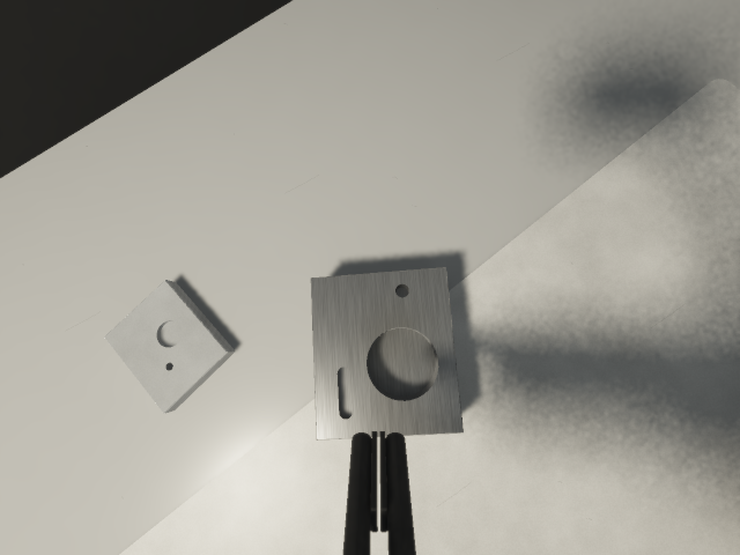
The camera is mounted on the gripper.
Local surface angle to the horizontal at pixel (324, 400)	0°
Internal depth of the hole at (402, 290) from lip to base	1.3 centimetres
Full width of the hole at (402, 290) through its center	0.8 centimetres
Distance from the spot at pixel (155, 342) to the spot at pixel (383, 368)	14.5 centimetres
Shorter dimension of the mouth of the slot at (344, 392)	0.7 centimetres
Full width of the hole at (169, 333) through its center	1.7 centimetres
